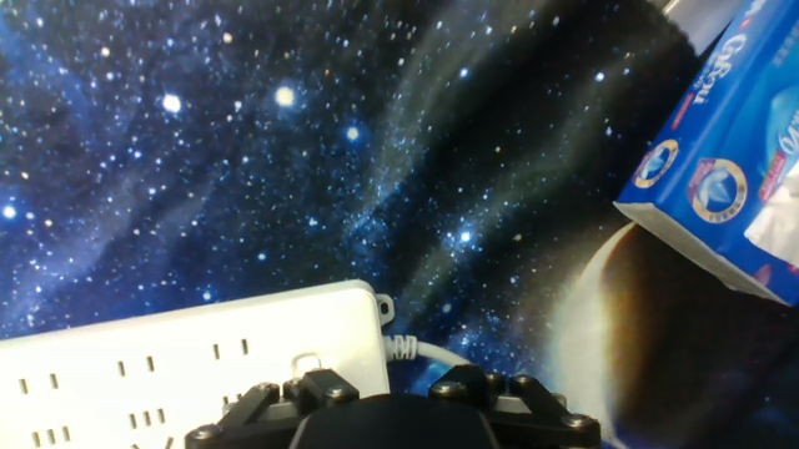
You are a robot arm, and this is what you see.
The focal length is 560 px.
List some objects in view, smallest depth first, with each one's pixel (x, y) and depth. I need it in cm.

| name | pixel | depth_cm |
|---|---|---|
| white power strip | [146, 382] | 24.9 |
| blue tissue pack | [730, 141] | 26.0 |

